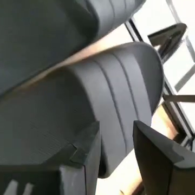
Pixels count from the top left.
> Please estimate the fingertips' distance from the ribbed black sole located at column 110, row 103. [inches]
2.5
